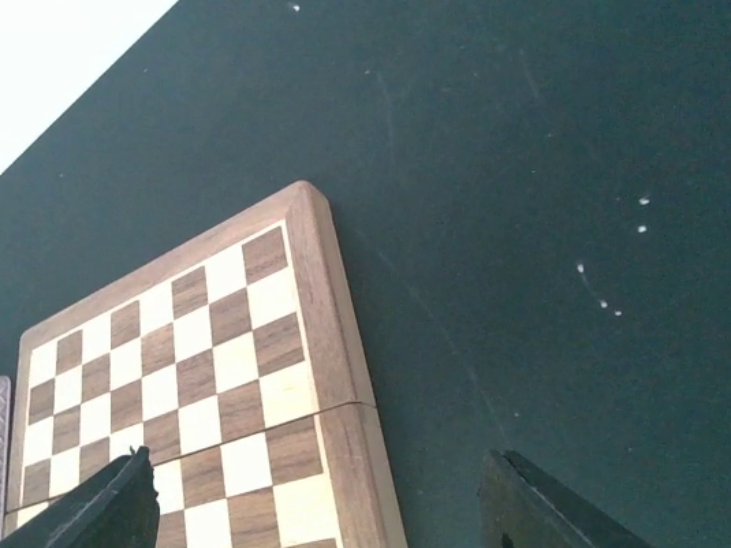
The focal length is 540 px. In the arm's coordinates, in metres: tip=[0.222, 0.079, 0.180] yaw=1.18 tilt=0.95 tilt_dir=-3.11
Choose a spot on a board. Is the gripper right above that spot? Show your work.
Board: pixel (217, 360)
Where the gripper would land: (517, 500)
Error right in the image ~ -0.155 m
Error up in the image ~ 0.080 m
Image right, in the arm's axes = (cos(yaw), sin(yaw)) = (cos(1.18), sin(1.18)) = (0.381, 0.925)
Image up, in the arm's axes = (-sin(yaw), cos(yaw)) = (-0.925, 0.381)
Move = error right * image right + error up * image up = -0.155 * (0.381, 0.925) + 0.080 * (-0.925, 0.381) = (-0.133, -0.113) m
Goal = tip + move = (0.222, 0.079) + (-0.133, -0.113) = (0.089, -0.034) m
Distance to move = sqrt((-0.133)**2 + (-0.113)**2) = 0.175 m
Lined up (within 0.02 m)? 0.175 >= 0.02, so no
